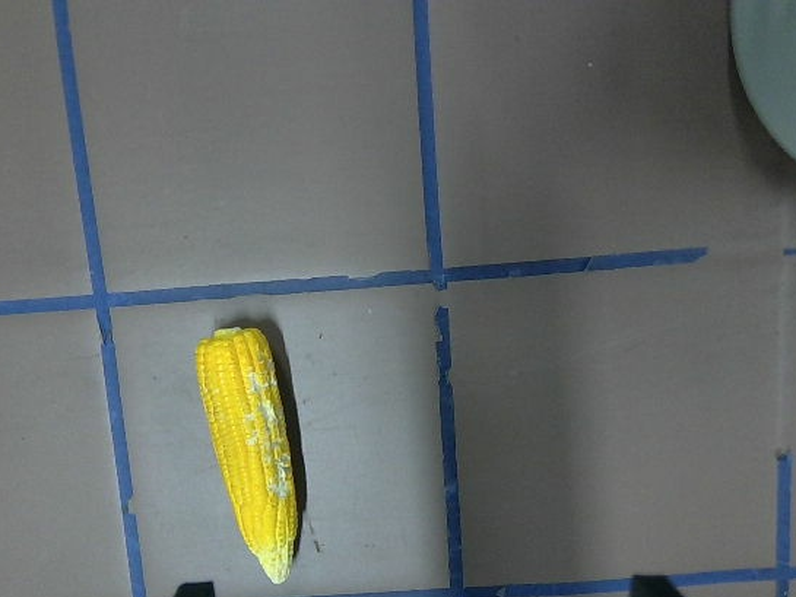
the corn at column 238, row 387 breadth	1.8 inches
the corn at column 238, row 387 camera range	17.3 inches
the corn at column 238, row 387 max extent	7.3 inches
